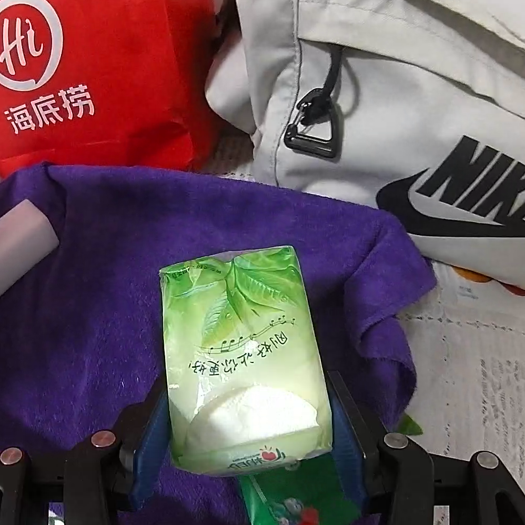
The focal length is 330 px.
<question>Does a 10 cm opening suffice to grasp the green tissue pack at pixel column 247, row 393 across its width? Return JSON.</question>
<answer>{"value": true}</answer>
<question>Of the green tissue pack at pixel column 247, row 393 and the Nike pouch at pixel column 375, row 89, which lies nearer to the camera? Return JSON.</question>
<answer>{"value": "green tissue pack"}</answer>
<question>how far apart the white sponge at pixel column 22, row 236 and the green tissue pack at pixel column 247, row 393
Use centimetres. Return JSON.</question>
<answer>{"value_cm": 20.1}</answer>
